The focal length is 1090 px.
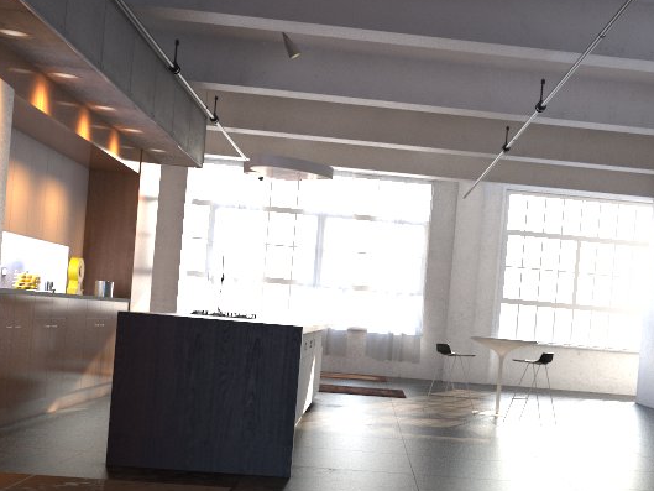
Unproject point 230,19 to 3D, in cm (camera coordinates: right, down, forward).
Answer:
(-79, -190, 965)

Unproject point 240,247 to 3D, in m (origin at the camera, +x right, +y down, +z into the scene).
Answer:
(-1.58, 0.06, 20.81)

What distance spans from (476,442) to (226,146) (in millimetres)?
9475

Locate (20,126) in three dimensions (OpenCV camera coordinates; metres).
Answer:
(-2.59, -0.99, 9.96)

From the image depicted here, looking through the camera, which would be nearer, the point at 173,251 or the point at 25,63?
the point at 25,63

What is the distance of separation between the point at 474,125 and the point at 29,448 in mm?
9185

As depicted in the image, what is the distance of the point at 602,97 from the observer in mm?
12274

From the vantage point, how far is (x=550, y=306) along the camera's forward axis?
68.3 ft

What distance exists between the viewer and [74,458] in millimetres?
7172

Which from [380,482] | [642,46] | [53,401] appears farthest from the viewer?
[53,401]

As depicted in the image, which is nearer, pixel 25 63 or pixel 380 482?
pixel 380 482

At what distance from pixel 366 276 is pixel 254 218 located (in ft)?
7.68

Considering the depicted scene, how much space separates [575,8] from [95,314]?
542cm

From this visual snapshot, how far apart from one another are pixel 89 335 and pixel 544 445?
4488 mm

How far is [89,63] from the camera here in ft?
27.4

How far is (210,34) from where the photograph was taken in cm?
1235

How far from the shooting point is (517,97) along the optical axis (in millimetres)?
12308

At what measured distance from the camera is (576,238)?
68.6ft

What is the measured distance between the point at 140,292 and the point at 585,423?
547 cm

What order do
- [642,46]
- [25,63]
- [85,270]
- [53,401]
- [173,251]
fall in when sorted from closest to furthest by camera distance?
[25,63] → [642,46] → [53,401] → [85,270] → [173,251]

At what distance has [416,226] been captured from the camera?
20.7 meters

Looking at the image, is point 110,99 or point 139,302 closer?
point 110,99

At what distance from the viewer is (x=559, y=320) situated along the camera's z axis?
2082 centimetres
